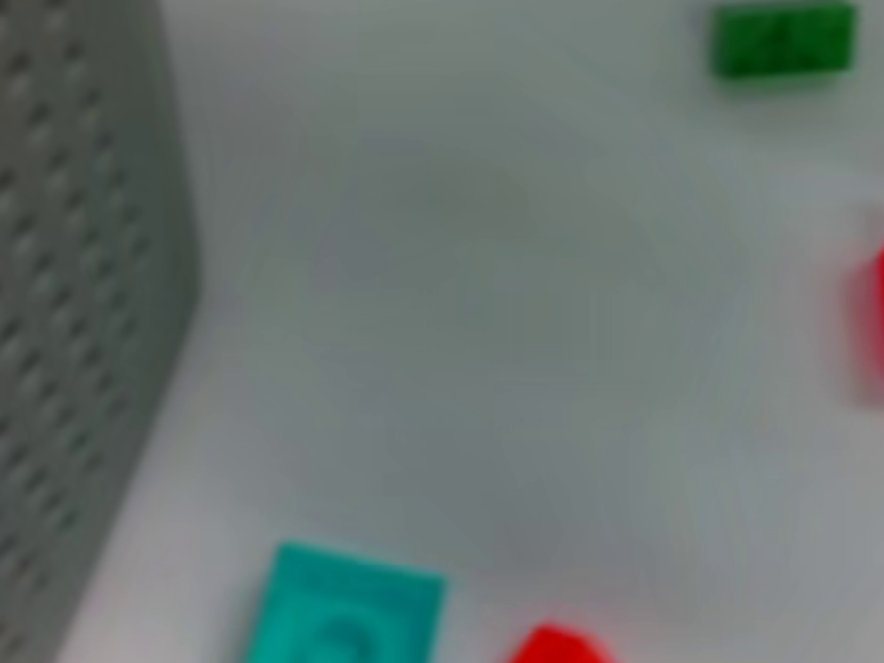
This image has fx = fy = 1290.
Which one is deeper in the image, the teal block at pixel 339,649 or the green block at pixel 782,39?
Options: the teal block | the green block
the green block
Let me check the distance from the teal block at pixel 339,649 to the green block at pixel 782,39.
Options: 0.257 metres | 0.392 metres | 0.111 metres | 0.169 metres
0.169 metres
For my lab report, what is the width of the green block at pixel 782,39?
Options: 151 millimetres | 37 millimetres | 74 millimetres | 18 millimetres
18 millimetres
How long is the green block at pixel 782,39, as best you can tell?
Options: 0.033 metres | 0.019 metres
0.033 metres
